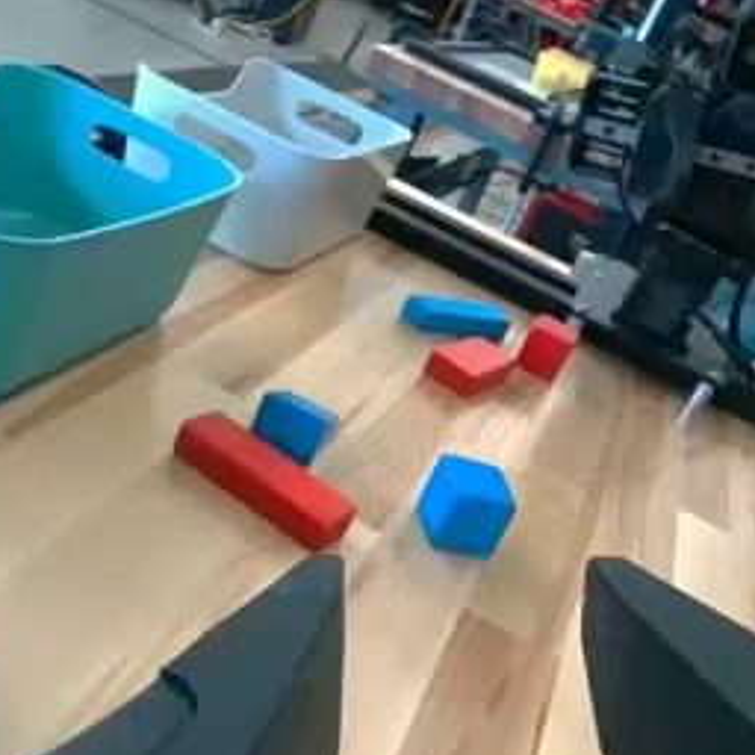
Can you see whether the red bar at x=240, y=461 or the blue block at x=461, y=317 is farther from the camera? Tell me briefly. Looks like the blue block.
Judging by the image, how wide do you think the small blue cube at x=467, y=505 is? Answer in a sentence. I'd say 0.039 m.
